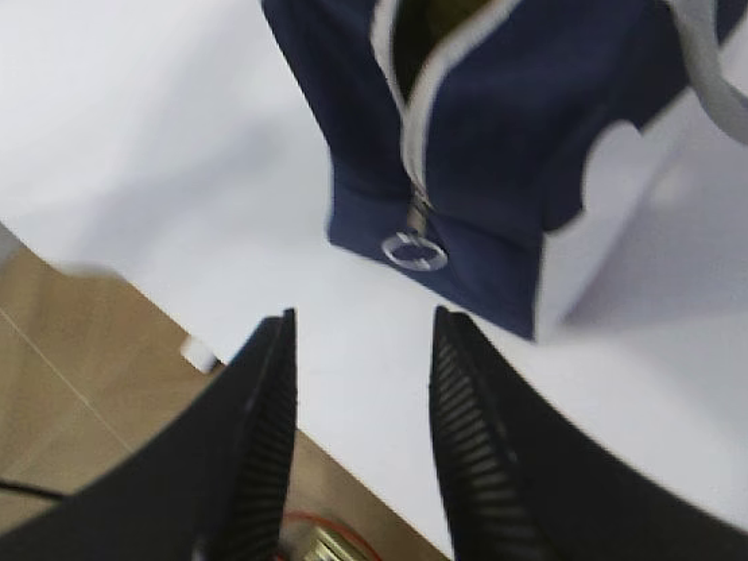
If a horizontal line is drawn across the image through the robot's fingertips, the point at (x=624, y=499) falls below it.
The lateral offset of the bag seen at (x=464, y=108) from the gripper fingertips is 3.6 cm right.
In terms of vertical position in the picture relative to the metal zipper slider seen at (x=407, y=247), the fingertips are further down.
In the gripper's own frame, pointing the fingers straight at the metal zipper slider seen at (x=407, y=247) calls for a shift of 2.7 cm right and 8.1 cm down.
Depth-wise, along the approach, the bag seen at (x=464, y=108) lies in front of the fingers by 10.9 cm.
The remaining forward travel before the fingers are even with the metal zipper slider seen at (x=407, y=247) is 19.7 cm.
